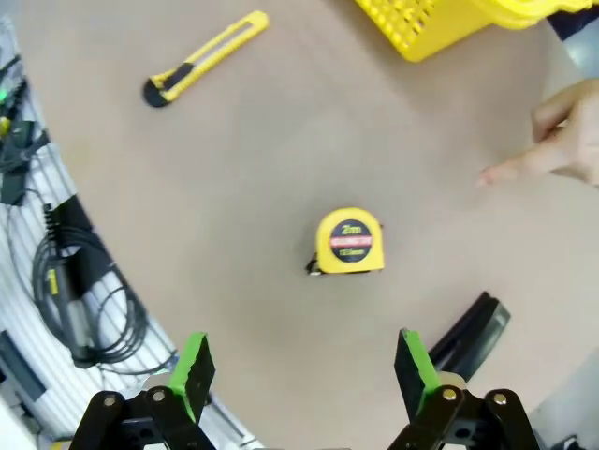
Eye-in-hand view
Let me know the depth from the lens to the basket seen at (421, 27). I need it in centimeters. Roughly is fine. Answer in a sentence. The basket seen at (421, 27) is at a depth of 22 centimeters.
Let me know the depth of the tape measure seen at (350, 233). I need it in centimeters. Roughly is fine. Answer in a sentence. The tape measure seen at (350, 233) is at a depth of 30 centimeters.
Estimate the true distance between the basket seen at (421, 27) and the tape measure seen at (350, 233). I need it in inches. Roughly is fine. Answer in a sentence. The segment joining the basket seen at (421, 27) and the tape measure seen at (350, 233) has a length of 7 inches.
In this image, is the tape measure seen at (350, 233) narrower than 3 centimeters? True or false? false
